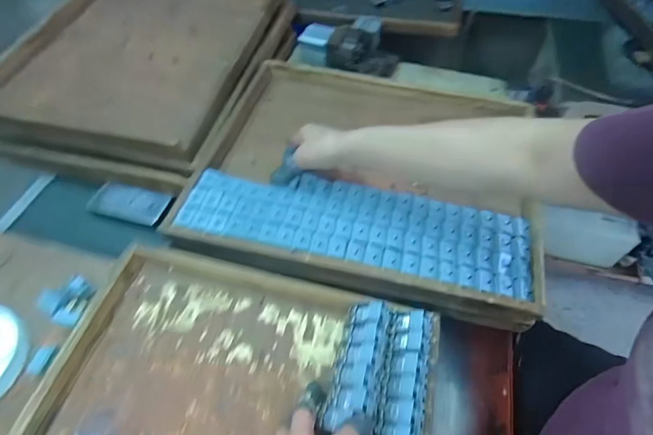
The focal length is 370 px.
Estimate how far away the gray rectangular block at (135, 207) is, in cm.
58.5
